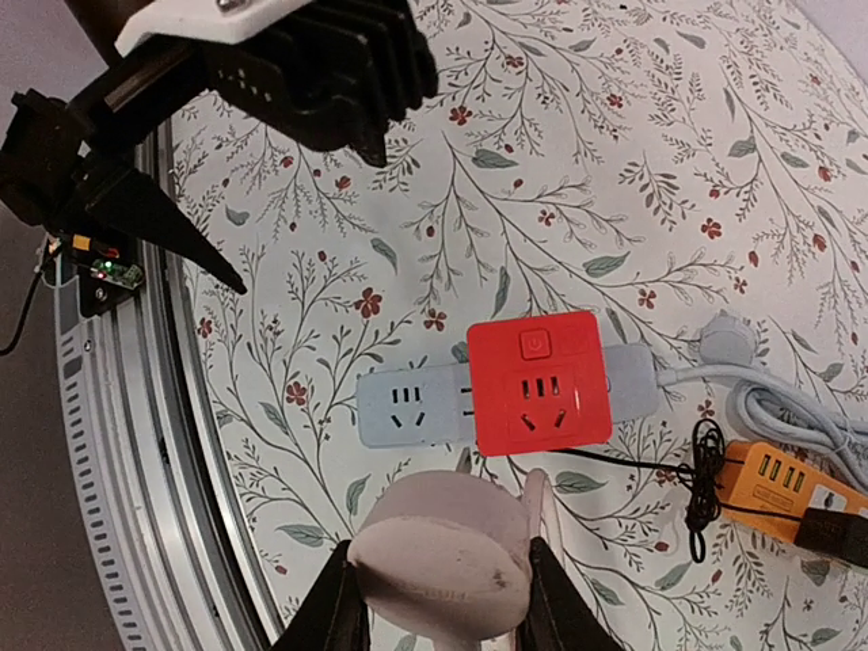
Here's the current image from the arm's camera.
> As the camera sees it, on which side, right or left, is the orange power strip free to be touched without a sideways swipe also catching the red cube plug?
right
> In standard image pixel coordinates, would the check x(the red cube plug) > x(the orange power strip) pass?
no
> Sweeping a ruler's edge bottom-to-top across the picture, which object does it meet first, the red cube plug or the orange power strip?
the orange power strip
